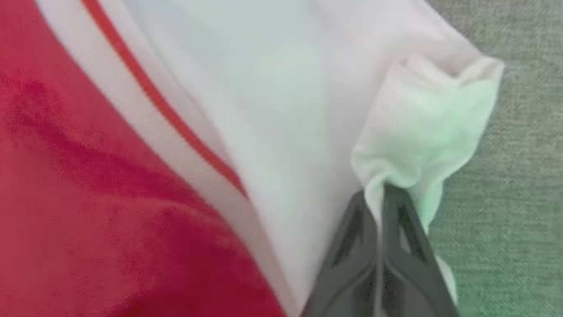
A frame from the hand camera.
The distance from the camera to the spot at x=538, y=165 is 0.092 m.
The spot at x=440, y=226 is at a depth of 0.097 m.
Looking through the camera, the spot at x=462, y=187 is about 0.096 m away.
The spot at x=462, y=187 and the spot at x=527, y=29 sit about 0.044 m from each other.
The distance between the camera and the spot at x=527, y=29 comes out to 0.093 m.
